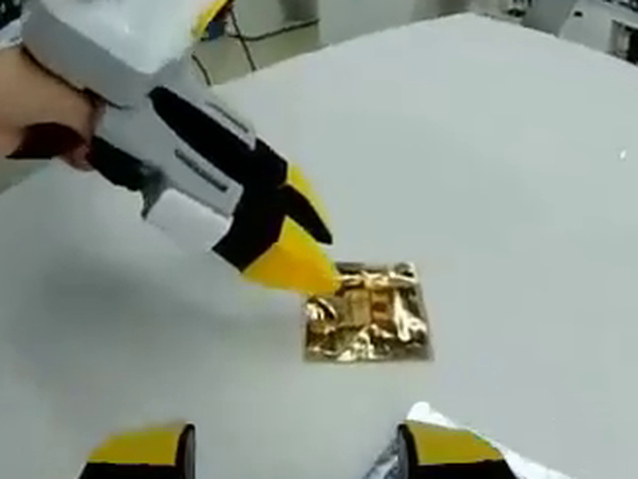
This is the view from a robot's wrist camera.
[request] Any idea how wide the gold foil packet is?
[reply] 0.062 metres
